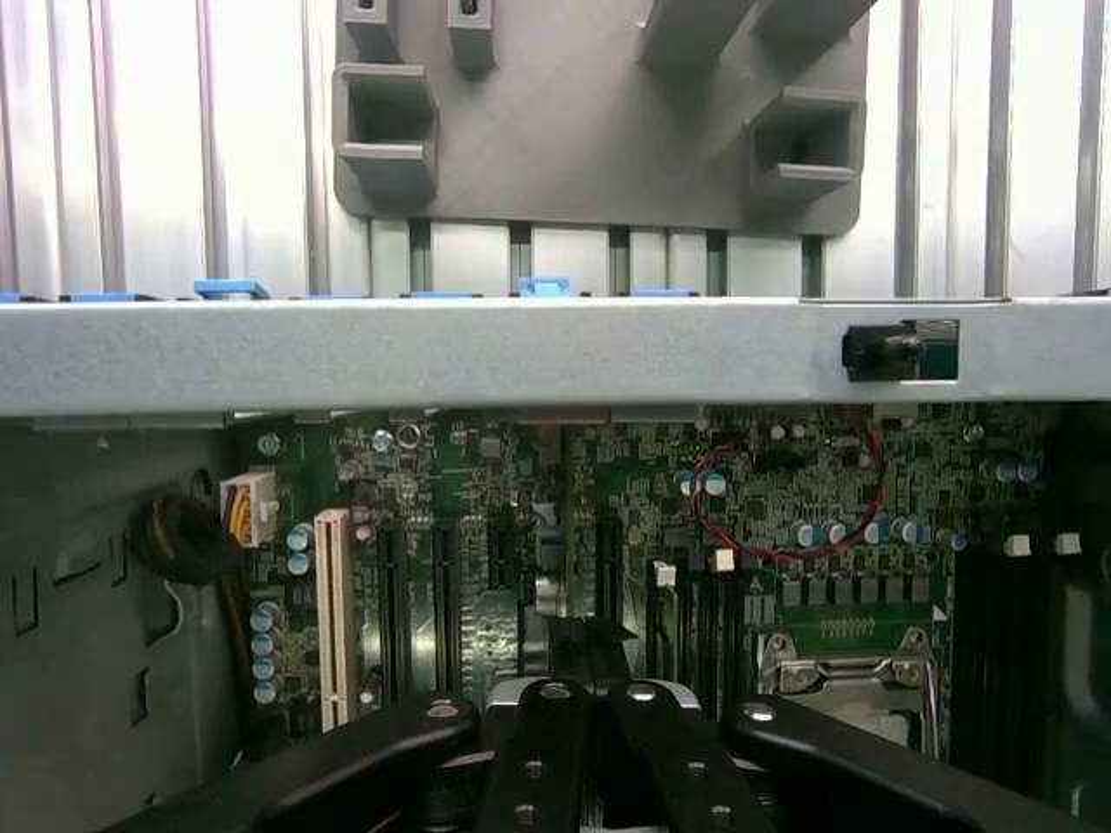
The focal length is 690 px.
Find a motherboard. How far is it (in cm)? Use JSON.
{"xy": [776, 550], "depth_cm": 26.4}
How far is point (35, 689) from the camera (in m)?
0.15
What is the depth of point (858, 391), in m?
0.11
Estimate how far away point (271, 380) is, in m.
0.10
